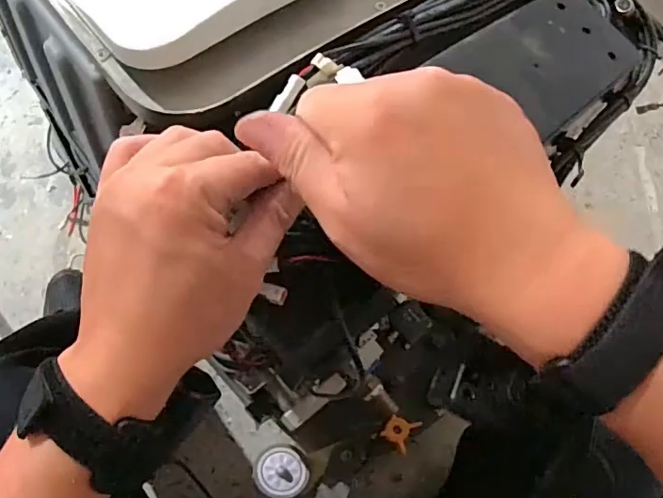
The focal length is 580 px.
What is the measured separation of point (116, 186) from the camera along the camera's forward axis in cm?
21.4

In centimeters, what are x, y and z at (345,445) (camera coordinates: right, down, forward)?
(1.7, 26.7, 76.4)

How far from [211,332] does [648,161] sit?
1.15 meters

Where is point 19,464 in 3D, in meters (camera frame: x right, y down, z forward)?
(-0.128, 0.083, 0.198)

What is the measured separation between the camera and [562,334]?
0.17m

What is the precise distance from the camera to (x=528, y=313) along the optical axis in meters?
0.17

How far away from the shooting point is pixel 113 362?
20.4cm

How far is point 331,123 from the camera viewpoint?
0.633ft

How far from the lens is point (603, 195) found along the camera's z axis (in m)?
1.04

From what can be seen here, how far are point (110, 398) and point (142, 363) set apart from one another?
0.064 feet

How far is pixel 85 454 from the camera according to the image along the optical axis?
2.473ft

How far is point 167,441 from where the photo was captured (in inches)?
30.88

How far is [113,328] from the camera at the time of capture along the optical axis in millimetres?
206

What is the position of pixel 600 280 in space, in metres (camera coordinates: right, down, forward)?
(0.086, 0.009, 0.172)
